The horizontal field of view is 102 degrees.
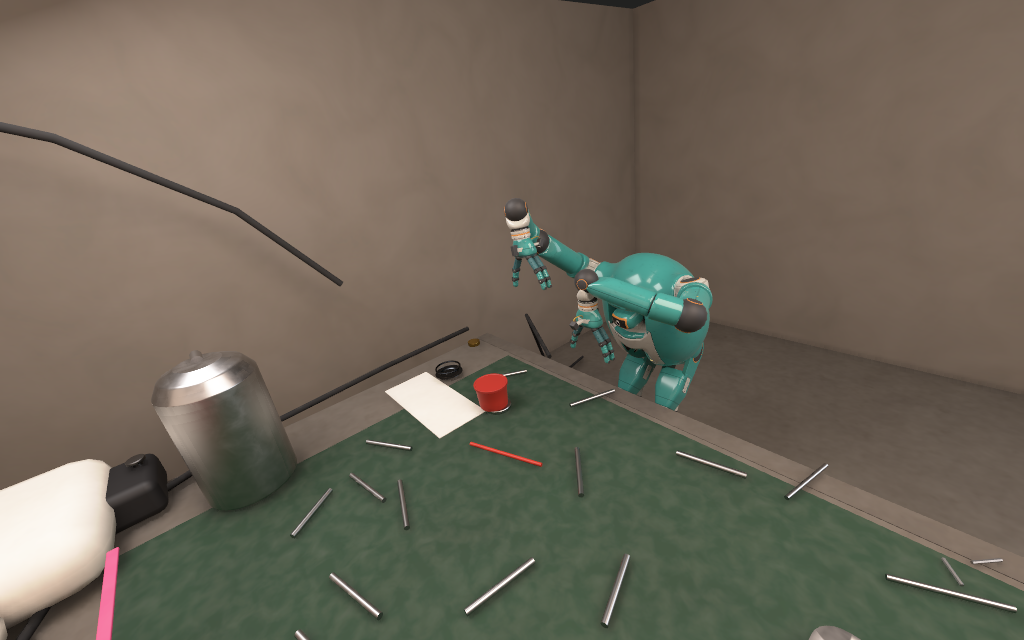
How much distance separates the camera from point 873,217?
2.471m

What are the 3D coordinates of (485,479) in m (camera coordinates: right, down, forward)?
(-0.078, 0.467, 1.214)

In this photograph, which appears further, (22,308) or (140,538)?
(22,308)

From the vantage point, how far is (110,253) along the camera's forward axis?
1.603m

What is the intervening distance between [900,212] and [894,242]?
0.174 meters

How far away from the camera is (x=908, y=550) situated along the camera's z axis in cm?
87.3

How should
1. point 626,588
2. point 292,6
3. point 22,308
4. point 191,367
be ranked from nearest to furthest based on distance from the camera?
point 626,588 < point 191,367 < point 22,308 < point 292,6

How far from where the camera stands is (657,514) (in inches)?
40.60

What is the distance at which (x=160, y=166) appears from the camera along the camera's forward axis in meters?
1.638

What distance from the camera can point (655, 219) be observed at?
3571 millimetres

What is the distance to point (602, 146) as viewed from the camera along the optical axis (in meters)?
3.236

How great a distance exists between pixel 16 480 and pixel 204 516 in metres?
1.046

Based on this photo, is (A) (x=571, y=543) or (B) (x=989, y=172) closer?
(A) (x=571, y=543)

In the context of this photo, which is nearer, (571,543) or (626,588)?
(626,588)

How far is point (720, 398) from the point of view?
2.560m

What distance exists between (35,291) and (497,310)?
216.3 cm

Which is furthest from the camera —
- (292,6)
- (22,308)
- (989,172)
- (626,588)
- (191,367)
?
(989,172)

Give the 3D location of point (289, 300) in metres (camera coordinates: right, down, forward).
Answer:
(-1.101, -0.096, 2.049)

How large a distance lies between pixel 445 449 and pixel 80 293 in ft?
5.031

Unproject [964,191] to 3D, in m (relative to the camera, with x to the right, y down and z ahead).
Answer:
(2.359, -0.670, 2.159)

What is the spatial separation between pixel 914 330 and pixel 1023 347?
42.4cm

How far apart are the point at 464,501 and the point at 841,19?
10.245 feet

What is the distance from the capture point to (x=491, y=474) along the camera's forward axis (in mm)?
1229
